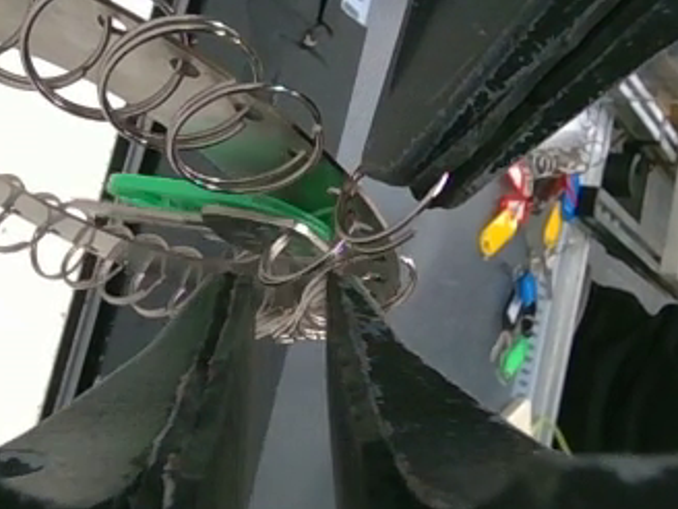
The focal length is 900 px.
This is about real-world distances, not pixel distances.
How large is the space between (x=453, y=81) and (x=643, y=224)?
90.3 cm

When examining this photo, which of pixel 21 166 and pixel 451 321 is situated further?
pixel 451 321

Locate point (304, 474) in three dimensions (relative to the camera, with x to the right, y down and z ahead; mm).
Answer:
(-20, 126, 527)

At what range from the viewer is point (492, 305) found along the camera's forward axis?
71.1 centimetres

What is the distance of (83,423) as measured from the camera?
0.277 feet

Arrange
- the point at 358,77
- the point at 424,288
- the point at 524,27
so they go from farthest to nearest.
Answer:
the point at 424,288
the point at 358,77
the point at 524,27

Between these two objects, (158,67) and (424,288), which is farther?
(424,288)

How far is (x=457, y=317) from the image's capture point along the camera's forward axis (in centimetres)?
66.4

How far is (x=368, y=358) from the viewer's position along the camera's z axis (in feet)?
0.34

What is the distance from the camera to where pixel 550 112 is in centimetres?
12.6

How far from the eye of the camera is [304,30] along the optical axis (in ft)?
1.54

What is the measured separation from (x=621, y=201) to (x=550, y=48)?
0.84 meters

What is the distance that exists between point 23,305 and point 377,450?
29.9 cm

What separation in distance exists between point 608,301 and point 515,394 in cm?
42.1

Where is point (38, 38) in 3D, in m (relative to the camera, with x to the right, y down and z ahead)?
(-0.044, -0.032, 0.128)

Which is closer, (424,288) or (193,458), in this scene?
(193,458)

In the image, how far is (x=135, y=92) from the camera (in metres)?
0.13

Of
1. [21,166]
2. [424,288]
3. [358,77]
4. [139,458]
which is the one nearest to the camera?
[139,458]

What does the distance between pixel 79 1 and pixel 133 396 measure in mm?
63

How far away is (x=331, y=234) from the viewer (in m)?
0.15

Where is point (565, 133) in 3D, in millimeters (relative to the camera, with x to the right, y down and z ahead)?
(196, -106, 787)

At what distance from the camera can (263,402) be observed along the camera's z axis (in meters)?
0.48

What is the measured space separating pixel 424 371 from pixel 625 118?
864mm
